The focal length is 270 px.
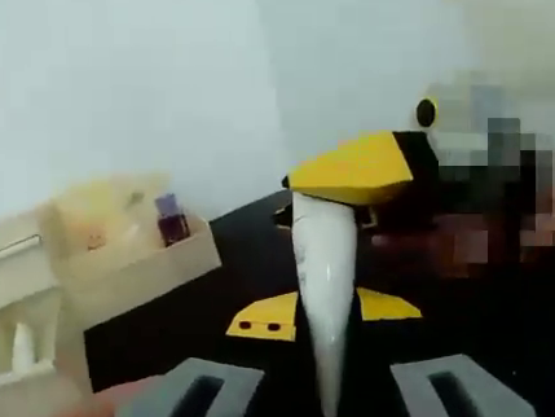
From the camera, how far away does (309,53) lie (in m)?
0.58

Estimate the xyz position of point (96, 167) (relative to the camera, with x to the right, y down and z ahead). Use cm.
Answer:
(-33.8, -6.0, 42.2)

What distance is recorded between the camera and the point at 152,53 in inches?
18.25

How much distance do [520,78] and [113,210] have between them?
70.1 cm

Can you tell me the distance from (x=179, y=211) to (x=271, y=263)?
13.6cm

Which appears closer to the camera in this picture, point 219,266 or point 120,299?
point 120,299

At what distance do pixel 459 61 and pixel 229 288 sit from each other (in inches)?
20.49

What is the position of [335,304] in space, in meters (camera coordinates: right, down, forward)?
(0.021, 0.038, 0.100)

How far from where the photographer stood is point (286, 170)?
0.74 meters

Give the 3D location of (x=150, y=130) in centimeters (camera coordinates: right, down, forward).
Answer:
(-25.7, -14.4, 48.9)

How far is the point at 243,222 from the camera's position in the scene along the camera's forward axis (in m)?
0.54

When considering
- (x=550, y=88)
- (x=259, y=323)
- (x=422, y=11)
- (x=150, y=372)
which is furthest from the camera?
(x=422, y=11)

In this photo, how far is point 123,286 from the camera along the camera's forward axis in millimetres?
279

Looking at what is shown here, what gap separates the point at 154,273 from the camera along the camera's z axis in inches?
12.01

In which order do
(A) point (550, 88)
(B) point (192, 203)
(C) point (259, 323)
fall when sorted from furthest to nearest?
(B) point (192, 203) > (A) point (550, 88) > (C) point (259, 323)

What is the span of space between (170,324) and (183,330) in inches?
0.91

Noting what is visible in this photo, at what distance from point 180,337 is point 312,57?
2.011 feet

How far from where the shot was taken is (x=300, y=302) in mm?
107

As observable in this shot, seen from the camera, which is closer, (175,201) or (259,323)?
(259,323)

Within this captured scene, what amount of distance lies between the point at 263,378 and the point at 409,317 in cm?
5.2

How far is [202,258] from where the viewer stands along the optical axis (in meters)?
0.35

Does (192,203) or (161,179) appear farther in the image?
(192,203)

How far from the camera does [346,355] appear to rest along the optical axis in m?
0.09
